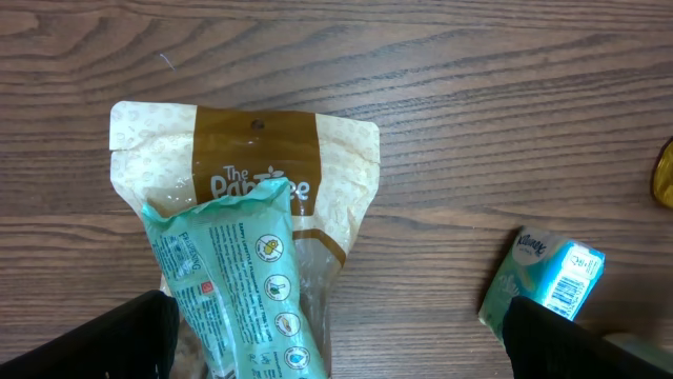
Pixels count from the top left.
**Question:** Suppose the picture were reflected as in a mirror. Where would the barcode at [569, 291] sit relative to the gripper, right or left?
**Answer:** left

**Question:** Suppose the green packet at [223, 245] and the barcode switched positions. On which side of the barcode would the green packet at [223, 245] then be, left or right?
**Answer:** right

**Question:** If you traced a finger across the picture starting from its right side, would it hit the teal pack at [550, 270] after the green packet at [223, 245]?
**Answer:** no

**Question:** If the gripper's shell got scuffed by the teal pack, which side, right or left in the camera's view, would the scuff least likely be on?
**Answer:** left

